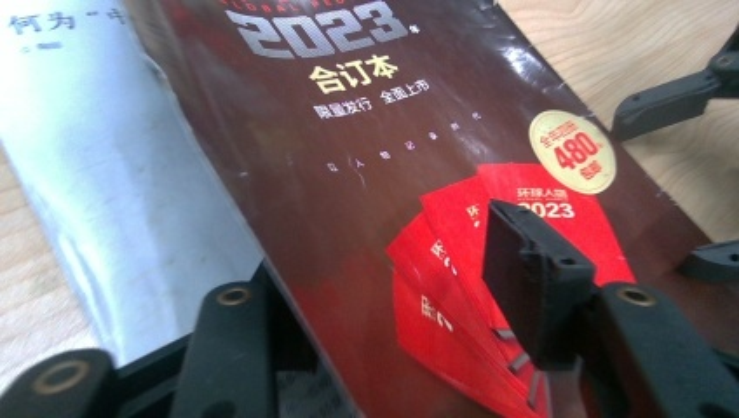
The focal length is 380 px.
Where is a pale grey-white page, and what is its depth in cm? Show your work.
Position in the image: (105, 190)
Edge pixels: (29, 199), (183, 122)
Size in pixels = sqrt((183 - 29)^2 + (199 - 122)^2) = 172 px
Real size ≈ 4.7 cm
Distance from the camera = focal length * real size / size in pixels = 380 * 4.7 / 172 = 10.4 cm
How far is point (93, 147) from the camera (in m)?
0.116
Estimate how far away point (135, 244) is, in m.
0.108
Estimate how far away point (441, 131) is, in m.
0.151
